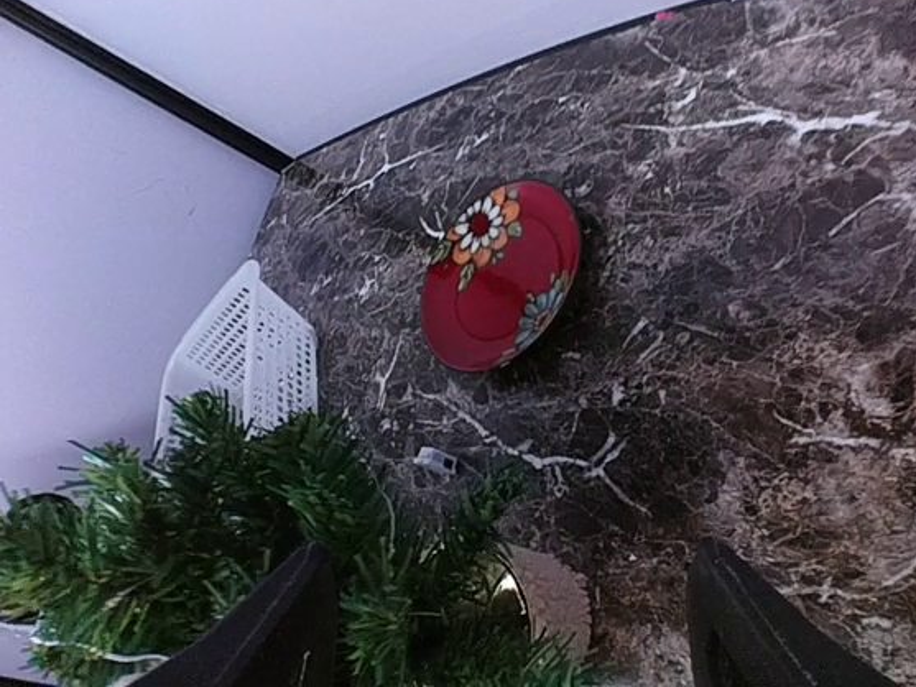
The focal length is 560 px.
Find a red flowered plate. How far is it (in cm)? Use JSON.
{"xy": [502, 268], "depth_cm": 43.7}
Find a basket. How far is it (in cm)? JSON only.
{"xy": [268, 345], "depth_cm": 49.5}
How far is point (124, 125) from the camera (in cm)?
74.1
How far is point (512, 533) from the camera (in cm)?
34.7
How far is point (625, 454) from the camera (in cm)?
32.0
